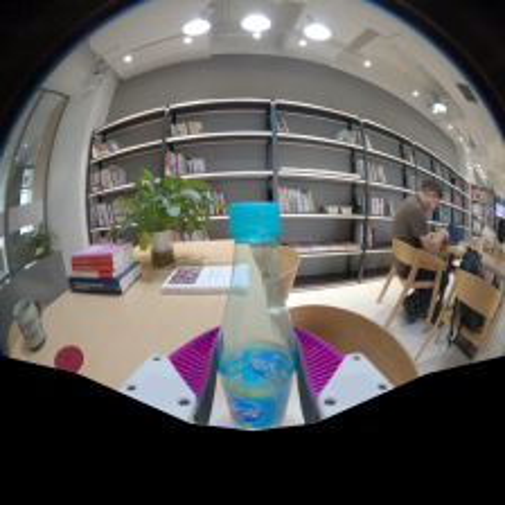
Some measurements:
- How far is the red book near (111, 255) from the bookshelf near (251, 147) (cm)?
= 192.1
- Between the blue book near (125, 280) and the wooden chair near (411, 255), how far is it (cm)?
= 161.5
